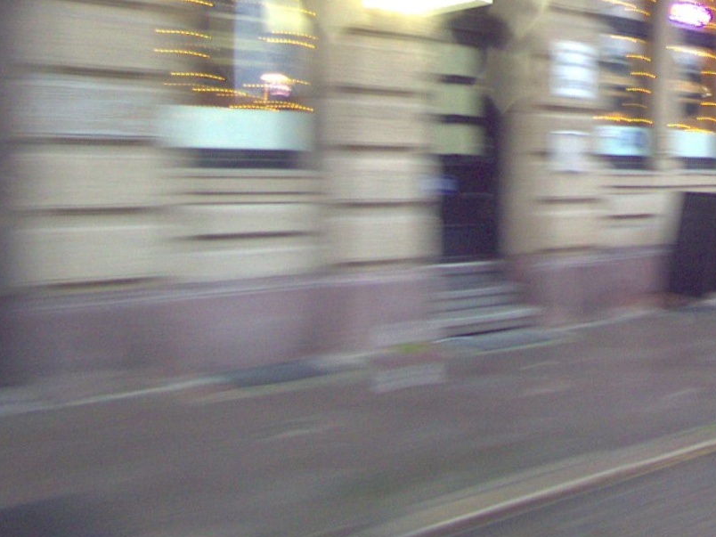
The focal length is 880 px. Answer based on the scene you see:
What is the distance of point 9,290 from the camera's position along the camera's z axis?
6.29 meters

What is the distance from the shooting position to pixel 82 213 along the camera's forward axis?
6.08 meters

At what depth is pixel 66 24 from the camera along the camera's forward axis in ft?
19.2

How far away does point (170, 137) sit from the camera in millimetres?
6309

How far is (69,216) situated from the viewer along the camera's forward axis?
6055 mm

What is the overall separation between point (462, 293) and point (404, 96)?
1.78 meters

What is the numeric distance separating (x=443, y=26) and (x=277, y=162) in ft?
7.25

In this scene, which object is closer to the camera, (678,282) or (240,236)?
(240,236)

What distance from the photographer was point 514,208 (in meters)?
8.15

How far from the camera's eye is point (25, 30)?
5.93 meters

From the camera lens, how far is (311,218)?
23.1 ft

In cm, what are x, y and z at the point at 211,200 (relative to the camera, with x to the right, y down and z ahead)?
(-102, -48, 668)

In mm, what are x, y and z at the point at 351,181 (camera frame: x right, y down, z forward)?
(-41, -643, 6932)

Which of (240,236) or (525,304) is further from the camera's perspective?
(525,304)

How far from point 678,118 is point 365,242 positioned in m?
5.77

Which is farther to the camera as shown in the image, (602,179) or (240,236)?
(602,179)

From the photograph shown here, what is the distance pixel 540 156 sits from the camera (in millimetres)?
8035

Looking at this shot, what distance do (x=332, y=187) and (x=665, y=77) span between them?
163 inches

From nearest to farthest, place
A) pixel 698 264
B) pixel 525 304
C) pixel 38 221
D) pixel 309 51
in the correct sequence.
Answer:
1. pixel 38 221
2. pixel 309 51
3. pixel 525 304
4. pixel 698 264

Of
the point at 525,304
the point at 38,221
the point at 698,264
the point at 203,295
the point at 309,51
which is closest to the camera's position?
the point at 38,221

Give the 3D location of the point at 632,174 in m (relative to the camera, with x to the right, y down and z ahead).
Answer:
(2.79, -0.91, 8.72)

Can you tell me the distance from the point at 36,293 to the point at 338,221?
2.10 meters

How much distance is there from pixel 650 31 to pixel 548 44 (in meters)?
1.85
